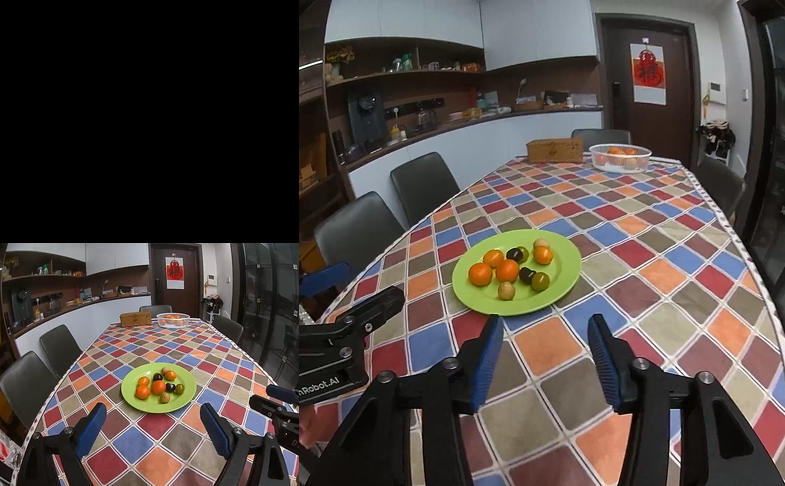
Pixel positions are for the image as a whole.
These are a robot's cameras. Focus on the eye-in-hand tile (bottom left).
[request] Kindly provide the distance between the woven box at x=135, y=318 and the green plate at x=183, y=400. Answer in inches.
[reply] 33.3in.
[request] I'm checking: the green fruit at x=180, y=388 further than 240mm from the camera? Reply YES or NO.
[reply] YES.
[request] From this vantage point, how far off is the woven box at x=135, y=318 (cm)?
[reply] 99.3cm.
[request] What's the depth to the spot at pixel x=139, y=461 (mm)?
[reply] 201mm.
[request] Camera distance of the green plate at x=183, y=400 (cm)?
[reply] 31.2cm.
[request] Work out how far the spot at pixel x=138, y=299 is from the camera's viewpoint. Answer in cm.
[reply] 184.2cm.
